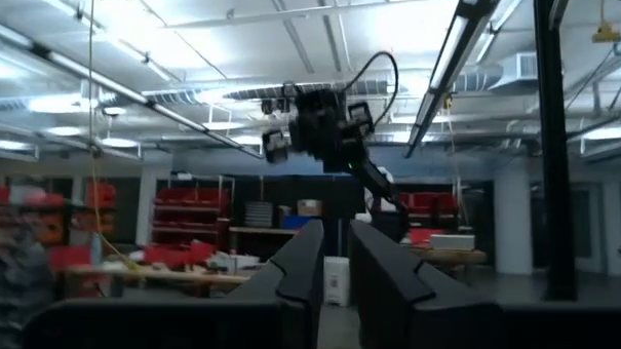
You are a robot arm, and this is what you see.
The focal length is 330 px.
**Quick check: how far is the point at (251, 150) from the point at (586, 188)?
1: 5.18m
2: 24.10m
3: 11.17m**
1

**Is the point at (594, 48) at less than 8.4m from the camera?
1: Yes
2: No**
1

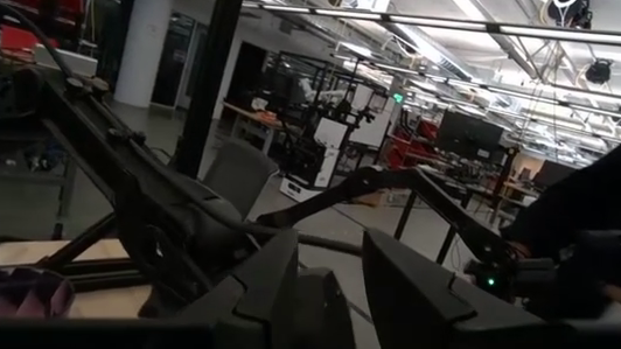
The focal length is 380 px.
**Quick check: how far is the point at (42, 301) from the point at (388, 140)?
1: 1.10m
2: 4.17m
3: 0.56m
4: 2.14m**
2

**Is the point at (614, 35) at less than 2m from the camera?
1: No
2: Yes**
1

